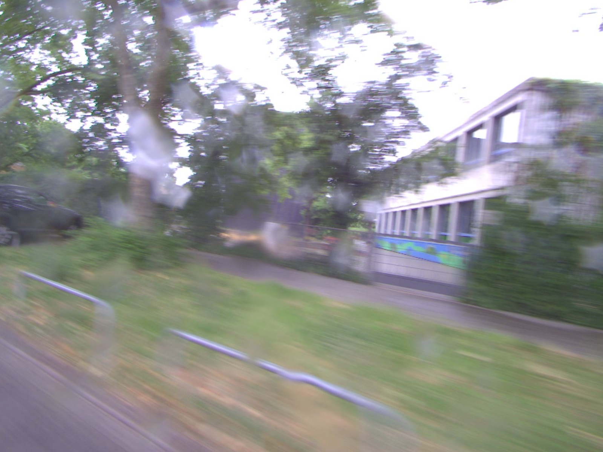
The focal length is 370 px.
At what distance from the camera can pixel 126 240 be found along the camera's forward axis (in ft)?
27.0

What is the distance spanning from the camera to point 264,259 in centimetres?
1122

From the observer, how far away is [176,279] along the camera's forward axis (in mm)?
7832

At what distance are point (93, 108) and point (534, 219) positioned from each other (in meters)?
15.1

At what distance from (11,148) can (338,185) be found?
78.9 ft

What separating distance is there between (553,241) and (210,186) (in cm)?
978

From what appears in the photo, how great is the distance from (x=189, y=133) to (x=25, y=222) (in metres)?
6.83

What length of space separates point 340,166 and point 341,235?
6.34ft

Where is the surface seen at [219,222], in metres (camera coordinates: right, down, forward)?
(-3.09, -0.12, 14.28)

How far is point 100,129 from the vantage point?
566 inches

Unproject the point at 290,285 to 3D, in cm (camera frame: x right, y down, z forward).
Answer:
(-24, 124, 801)

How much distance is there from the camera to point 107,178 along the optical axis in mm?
16536

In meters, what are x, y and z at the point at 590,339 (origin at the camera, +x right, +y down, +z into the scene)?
(4.66, 1.77, 5.70)

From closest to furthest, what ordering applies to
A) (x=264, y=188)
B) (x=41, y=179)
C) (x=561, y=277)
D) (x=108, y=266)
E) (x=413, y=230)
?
(x=561, y=277), (x=108, y=266), (x=264, y=188), (x=41, y=179), (x=413, y=230)

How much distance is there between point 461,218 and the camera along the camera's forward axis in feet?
64.7

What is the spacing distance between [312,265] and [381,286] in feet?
6.58

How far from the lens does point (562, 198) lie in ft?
23.4

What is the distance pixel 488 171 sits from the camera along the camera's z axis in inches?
653

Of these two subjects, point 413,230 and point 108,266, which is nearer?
point 108,266

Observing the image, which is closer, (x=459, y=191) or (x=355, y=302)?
(x=355, y=302)

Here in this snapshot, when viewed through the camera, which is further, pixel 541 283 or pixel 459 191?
pixel 459 191

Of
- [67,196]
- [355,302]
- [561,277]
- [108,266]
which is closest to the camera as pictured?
[355,302]

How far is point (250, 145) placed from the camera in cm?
1329
